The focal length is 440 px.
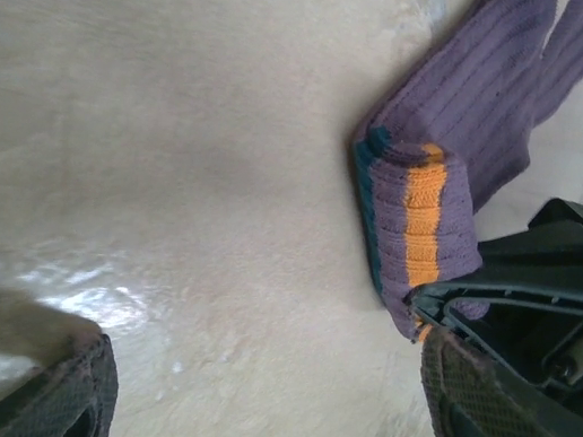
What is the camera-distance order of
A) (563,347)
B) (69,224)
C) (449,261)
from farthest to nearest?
(563,347), (449,261), (69,224)

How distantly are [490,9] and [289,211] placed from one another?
10.8 cm

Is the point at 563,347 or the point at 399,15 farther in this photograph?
the point at 563,347

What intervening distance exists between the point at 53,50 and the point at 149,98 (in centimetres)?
2.0

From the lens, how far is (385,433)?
243 mm

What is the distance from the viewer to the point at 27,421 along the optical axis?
0.063 m

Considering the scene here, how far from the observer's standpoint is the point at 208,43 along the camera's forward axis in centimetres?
9.0

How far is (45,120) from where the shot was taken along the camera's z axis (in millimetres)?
72

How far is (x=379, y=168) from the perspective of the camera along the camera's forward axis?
0.127m

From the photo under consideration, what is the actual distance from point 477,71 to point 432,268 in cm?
7.7

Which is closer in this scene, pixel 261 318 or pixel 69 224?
pixel 69 224

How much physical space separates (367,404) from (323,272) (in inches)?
3.83

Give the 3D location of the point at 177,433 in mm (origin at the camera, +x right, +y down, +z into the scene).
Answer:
(-31, 59, 121)

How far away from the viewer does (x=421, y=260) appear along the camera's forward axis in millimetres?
149

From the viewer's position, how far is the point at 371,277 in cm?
17.6

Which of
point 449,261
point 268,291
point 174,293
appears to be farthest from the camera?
point 449,261

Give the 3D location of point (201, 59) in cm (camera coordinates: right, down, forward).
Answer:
(-1.9, -3.4, 9.0)

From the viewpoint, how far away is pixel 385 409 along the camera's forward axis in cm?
23.2

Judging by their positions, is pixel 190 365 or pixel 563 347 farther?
pixel 563 347

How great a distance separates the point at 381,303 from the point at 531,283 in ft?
0.186

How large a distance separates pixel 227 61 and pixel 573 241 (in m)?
0.158

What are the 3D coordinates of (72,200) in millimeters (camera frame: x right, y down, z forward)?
(-41, -3, 80)

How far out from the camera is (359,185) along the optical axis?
0.144 m
